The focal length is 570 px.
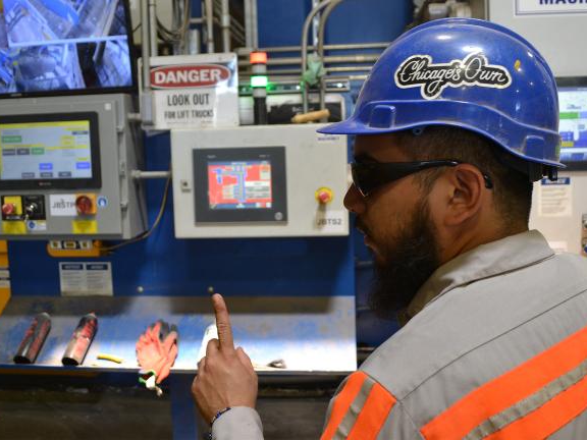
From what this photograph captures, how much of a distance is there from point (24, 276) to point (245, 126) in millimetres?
1266

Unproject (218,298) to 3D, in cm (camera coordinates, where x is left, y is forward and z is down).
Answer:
(15, 116, 16)

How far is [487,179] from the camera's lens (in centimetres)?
103

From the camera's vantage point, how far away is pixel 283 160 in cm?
224

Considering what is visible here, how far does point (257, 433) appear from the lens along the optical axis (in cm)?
100

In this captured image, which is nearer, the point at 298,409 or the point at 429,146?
the point at 429,146

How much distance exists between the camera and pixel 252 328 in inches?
94.2

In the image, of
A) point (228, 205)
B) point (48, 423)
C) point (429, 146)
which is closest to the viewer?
point (429, 146)

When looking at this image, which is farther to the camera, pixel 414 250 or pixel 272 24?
pixel 272 24

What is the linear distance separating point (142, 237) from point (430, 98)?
1.74 meters

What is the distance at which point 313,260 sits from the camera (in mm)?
2457

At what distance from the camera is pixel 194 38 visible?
8.40 feet

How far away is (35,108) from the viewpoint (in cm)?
232

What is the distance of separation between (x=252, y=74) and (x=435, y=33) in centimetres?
150

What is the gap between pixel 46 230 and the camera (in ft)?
7.69

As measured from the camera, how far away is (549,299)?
2.74ft

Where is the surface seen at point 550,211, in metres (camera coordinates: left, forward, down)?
(-1.03, 2.29, -0.03)

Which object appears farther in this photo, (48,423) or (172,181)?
(48,423)

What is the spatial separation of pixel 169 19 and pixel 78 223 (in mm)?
968

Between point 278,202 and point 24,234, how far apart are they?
1.08 meters

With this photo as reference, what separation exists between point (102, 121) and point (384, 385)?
6.08 feet

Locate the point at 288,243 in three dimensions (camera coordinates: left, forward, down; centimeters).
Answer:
(2, 246, 10)

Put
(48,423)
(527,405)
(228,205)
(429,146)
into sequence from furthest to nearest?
(48,423) → (228,205) → (429,146) → (527,405)
